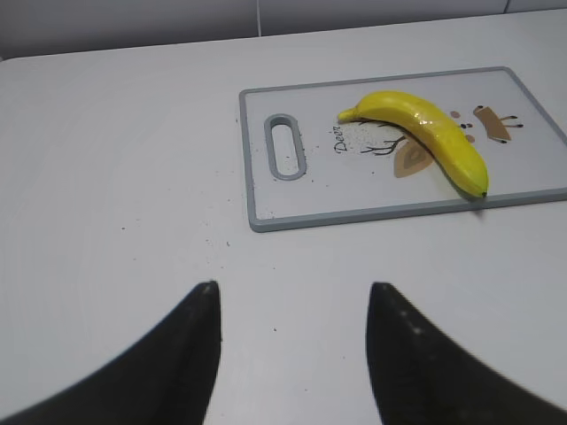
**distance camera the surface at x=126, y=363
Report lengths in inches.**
About 3.1in.

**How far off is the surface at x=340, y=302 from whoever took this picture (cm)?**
About 37.5cm.

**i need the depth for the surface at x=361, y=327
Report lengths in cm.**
About 36.1cm.

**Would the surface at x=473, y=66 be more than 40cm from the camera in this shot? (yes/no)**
Yes.

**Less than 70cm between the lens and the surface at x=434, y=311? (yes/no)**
Yes.

